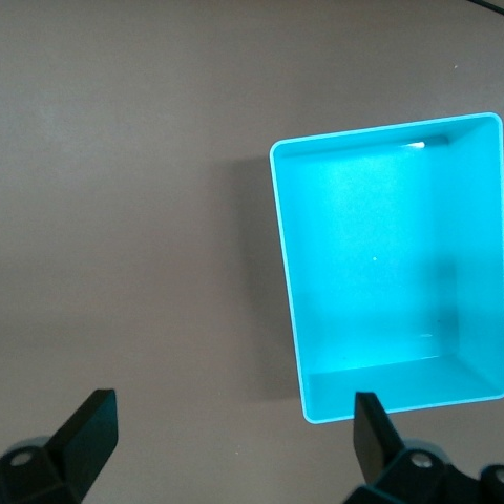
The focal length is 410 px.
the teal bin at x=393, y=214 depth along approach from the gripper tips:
14.3 in
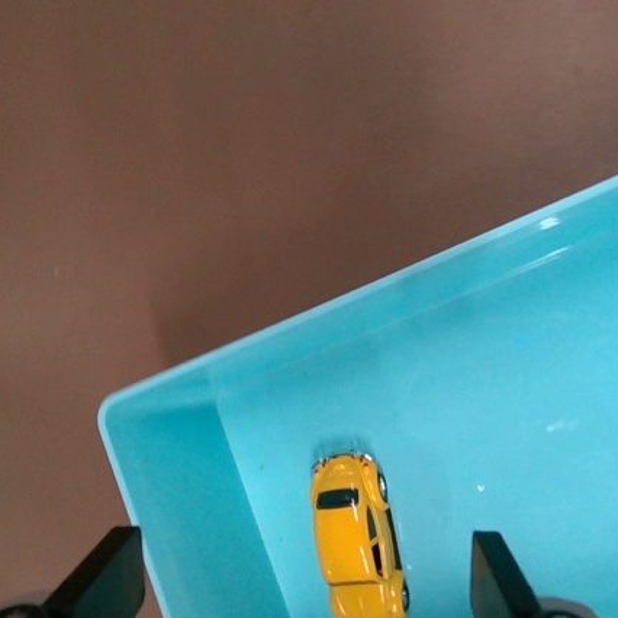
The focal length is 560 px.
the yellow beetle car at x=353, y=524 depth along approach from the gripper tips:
5.9 in
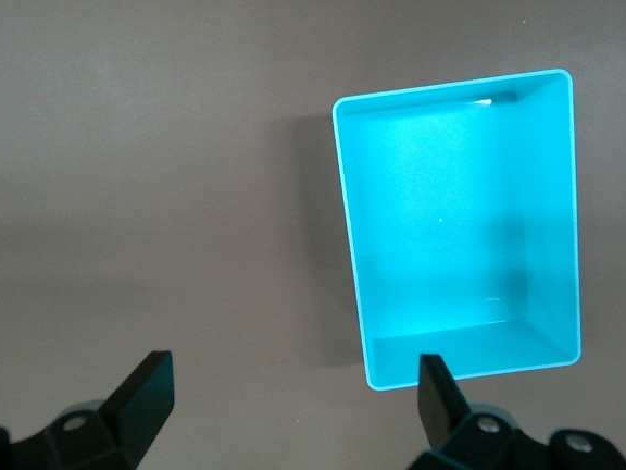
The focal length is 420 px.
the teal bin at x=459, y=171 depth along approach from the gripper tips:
14.3 in
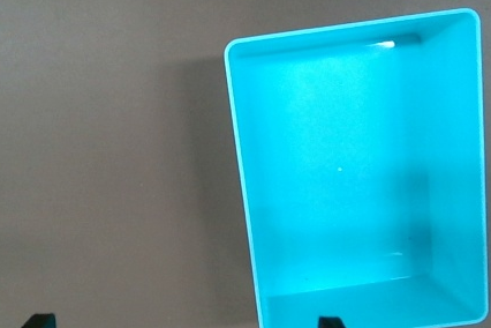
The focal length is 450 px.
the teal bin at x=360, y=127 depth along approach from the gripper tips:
14.3 in
